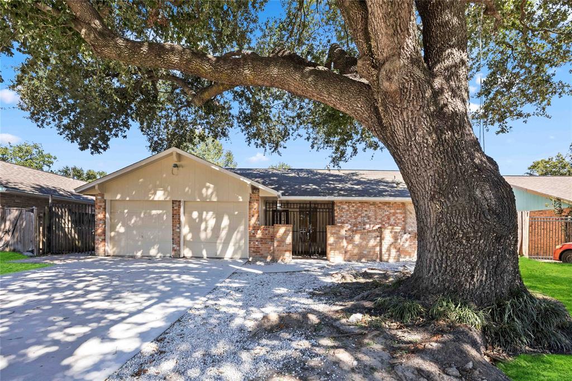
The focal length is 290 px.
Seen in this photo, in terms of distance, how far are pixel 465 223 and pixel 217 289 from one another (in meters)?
5.53

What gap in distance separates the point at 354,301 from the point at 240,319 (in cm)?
209

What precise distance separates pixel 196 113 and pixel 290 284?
887cm

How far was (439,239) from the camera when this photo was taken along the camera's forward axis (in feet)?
15.0

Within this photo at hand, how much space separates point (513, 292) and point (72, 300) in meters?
8.13

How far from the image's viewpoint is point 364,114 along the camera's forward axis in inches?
203

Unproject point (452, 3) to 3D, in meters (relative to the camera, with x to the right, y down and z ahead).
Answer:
(2.88, -3.23, 4.96)

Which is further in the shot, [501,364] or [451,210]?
[451,210]

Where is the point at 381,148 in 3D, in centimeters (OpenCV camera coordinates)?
(444, -194, 1341)

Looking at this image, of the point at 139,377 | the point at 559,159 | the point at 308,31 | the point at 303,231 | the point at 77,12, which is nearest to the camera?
the point at 139,377

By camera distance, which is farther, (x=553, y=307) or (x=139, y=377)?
(x=553, y=307)

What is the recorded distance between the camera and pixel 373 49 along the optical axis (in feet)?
15.8

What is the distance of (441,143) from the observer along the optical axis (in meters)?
4.49

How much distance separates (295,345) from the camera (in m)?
3.88

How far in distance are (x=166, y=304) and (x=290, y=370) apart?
353cm

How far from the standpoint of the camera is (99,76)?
9719 millimetres

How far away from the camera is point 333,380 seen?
120 inches

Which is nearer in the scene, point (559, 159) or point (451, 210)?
point (451, 210)

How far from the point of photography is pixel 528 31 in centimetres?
840

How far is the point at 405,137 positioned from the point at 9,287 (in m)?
9.43

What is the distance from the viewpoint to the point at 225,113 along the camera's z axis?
12.5 metres

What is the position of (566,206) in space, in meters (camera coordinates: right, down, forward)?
(14.29, 0.81, 14.64)

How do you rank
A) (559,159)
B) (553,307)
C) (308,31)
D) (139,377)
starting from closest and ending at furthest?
(139,377) → (553,307) → (308,31) → (559,159)
